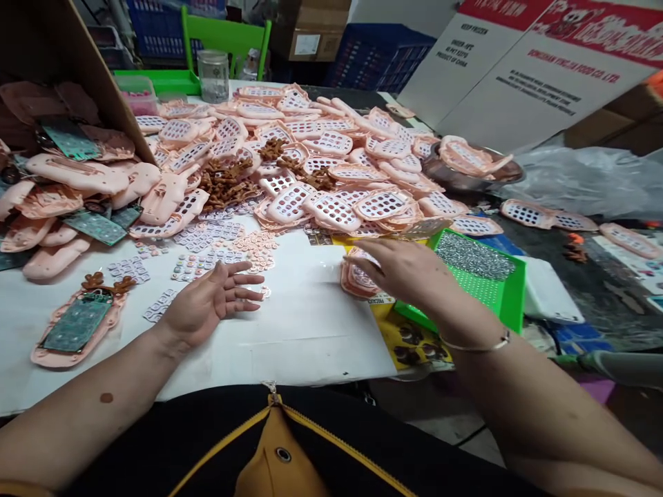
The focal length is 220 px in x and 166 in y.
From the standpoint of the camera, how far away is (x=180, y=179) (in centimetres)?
29.1

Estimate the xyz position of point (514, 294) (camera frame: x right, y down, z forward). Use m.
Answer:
(0.269, 0.096, 0.466)

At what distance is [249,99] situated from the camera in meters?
0.491

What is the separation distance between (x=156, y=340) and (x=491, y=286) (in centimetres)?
52.8

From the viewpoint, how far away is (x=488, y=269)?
19.55 inches

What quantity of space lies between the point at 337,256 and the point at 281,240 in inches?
4.12

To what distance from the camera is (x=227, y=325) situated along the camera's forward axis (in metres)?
0.269

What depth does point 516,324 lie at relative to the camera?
41.4cm

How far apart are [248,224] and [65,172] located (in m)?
0.277

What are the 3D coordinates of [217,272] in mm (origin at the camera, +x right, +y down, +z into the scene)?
(-116, 34, 205)

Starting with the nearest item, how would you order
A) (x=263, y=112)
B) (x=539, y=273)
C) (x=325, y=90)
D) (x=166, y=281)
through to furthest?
1. (x=166, y=281)
2. (x=263, y=112)
3. (x=539, y=273)
4. (x=325, y=90)

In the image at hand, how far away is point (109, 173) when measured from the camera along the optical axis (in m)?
0.235

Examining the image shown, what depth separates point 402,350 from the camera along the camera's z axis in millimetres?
357

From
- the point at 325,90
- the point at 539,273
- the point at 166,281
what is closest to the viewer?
the point at 166,281

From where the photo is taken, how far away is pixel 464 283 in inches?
18.55

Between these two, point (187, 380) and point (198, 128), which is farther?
point (198, 128)

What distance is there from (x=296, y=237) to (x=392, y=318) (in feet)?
0.719

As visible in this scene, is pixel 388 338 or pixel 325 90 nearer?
pixel 388 338

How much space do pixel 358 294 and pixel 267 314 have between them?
0.498ft

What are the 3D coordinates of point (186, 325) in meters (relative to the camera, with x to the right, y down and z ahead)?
(-0.140, 0.104, 0.187)

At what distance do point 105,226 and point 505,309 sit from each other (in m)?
0.632

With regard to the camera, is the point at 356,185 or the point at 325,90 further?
the point at 325,90

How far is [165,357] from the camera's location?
0.592ft
